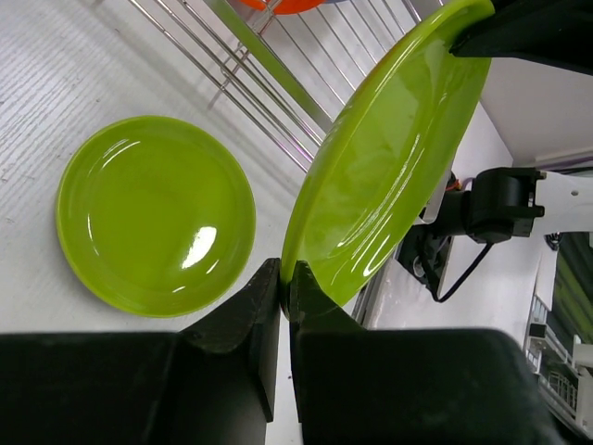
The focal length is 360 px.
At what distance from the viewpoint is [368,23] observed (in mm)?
478

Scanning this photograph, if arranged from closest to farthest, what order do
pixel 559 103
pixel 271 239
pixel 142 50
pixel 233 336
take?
pixel 233 336 < pixel 142 50 < pixel 271 239 < pixel 559 103

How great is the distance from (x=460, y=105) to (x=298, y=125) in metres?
0.22

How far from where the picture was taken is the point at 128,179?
26.2 cm

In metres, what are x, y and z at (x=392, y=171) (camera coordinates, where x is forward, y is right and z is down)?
(0.198, 0.051, -0.031)

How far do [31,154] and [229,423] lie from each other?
10.00 inches

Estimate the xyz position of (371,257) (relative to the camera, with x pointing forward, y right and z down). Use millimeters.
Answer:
(215, 43, 18)

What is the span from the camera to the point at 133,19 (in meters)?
0.28

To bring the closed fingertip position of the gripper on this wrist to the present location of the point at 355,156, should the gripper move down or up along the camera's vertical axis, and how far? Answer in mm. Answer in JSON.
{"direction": "up", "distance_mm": 49}

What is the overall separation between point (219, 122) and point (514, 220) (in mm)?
345

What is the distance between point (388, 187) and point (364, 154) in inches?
1.49

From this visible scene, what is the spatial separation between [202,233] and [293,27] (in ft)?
0.83

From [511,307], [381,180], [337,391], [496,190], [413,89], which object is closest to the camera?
[337,391]

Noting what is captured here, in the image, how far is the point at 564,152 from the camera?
71.7cm

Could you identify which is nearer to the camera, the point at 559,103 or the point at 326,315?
the point at 326,315

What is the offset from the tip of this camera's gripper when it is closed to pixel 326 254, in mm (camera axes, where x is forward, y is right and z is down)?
(35, 20, -3)

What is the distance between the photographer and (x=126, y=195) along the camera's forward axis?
262 millimetres

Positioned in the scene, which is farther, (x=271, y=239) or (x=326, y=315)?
(x=271, y=239)

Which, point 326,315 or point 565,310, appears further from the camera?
point 565,310

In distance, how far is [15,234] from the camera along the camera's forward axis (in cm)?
22.8

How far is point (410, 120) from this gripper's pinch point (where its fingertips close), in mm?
100

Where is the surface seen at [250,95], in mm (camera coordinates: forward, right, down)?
(349, -47, -127)

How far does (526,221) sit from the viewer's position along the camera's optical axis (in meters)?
0.41

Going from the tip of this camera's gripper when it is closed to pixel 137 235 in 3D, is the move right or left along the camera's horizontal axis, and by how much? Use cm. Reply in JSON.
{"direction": "left", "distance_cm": 11.3}

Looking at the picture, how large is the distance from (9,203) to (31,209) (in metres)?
0.01

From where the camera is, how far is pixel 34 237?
23.5 cm

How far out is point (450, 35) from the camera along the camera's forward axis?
0.14 metres
